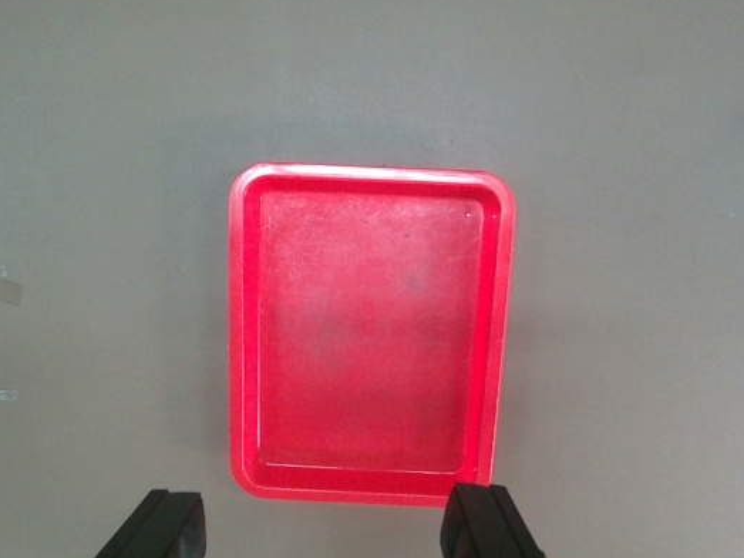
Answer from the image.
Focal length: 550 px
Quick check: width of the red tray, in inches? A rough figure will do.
10
